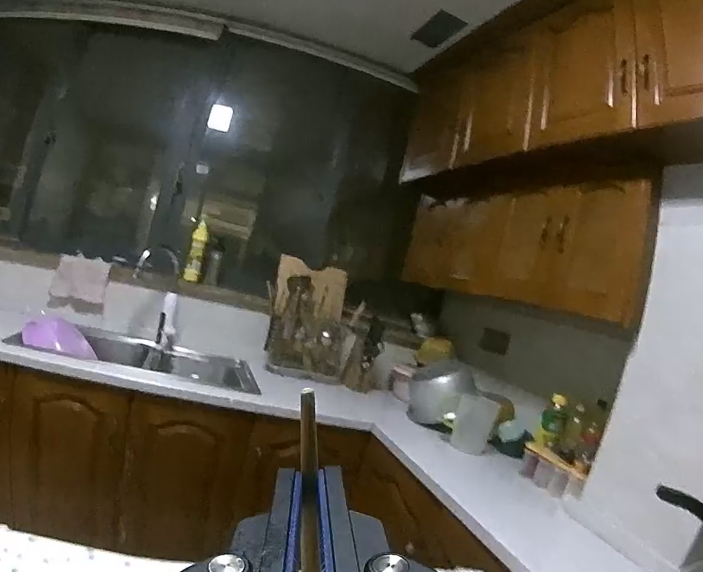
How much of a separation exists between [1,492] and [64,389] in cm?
43.2

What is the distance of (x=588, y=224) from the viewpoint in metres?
1.082

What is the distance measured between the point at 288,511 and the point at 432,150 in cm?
182.7

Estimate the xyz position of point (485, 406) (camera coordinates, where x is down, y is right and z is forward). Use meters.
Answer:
(0.344, 0.406, 1.267)

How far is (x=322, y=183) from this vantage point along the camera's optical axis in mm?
2000

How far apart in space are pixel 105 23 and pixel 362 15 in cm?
117.0

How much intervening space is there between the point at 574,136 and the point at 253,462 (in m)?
1.274

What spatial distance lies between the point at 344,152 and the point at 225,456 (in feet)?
4.696

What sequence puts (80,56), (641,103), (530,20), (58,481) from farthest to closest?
1. (80,56)
2. (530,20)
3. (58,481)
4. (641,103)

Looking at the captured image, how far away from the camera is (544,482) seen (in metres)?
1.041

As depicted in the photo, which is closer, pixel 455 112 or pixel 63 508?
pixel 63 508

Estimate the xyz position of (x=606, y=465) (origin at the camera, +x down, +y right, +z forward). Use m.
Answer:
(0.383, 0.607, 0.868)

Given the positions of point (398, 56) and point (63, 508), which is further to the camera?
point (398, 56)

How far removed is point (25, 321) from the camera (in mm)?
1312

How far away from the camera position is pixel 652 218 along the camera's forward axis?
907mm

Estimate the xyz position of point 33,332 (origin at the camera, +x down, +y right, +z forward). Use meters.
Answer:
(0.107, -0.986, 1.149)

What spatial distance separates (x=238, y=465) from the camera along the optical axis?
3.960ft

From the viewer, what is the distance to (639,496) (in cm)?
75.2

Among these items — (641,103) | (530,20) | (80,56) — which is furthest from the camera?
(80,56)

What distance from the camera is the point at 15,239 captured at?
1.525 m

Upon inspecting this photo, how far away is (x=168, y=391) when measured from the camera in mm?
1126

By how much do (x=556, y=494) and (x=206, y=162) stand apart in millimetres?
1780

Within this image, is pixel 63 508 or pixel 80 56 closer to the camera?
pixel 63 508
